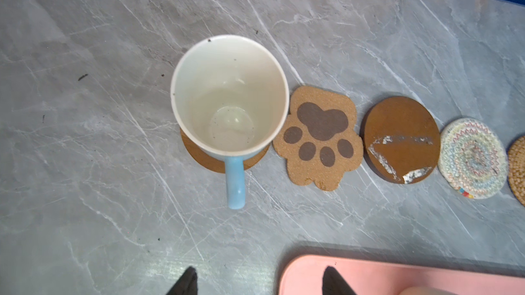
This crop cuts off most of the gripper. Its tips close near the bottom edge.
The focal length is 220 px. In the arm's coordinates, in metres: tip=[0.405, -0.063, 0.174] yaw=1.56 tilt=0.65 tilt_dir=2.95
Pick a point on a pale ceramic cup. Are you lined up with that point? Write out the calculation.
Pale ceramic cup: pixel (239, 105)
Going straight down, the gripper lands at: (240, 229)
Offset right in the picture ≈ -0.003 m
Offset up in the picture ≈ 0.129 m
Picture right, in the arm's axes = (cos(yaw), sin(yaw)) = (cos(1.56), sin(1.56)) = (0.011, 1.000)
Picture up, in the arm's axes = (-sin(yaw), cos(yaw)) = (-1.000, 0.011)
Move = offset right × picture right + offset up × picture up = -0.003 × (0.011, 1.000) + 0.129 × (-1.000, 0.011) = (-0.129, -0.002) m
Target = tip + move = (0.405, -0.063) + (-0.129, -0.002) = (0.276, -0.065) m
Distance to move = √((-0.129)² + (-0.002)²) = 0.129 m
Lined up (within 0.02 m)? 0.129 ≥ 0.02, so no
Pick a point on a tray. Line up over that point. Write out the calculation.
Tray: pixel (379, 292)
Going straight down, the gripper lands at: (240, 229)
Offset right in the picture ≈ 0.167 m
Offset up in the picture ≈ -0.073 m
Picture right, in the arm's axes = (cos(yaw), sin(yaw)) = (cos(1.56), sin(1.56)) = (0.011, 1.000)
Picture up, in the arm's axes = (-sin(yaw), cos(yaw)) = (-1.000, 0.011)
Move = offset right × picture right + offset up × picture up = 0.167 × (0.011, 1.000) + (-0.073) × (-1.000, 0.011) = (0.075, 0.166) m
Target = tip + move = (0.405, -0.063) + (0.075, 0.166) = (0.480, 0.103) m
Distance to move = √(0.075² + 0.166²) = 0.182 m
Lined up before the move (within 0.02 m)? 0.182 ≥ 0.02, so no
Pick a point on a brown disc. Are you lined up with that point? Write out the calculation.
Brown disc: pixel (400, 130)
Going straight down, the gripper lands at: (240, 229)
Offset right in the picture ≈ 0.207 m
Offset up in the picture ≈ 0.113 m
Picture right, in the arm's axes = (cos(yaw), sin(yaw)) = (cos(1.56), sin(1.56)) = (0.011, 1.000)
Picture up, in the arm's axes = (-sin(yaw), cos(yaw)) = (-1.000, 0.011)
Move = offset right × picture right + offset up × picture up = 0.207 × (0.011, 1.000) + 0.113 × (-1.000, 0.011) = (-0.111, 0.208) m
Target = tip + move = (0.405, -0.063) + (-0.111, 0.208) = (0.294, 0.145) m
Distance to move = √((-0.111)² + 0.208²) = 0.236 m
Lined up (within 0.02 m)? 0.236 ≥ 0.02, so no
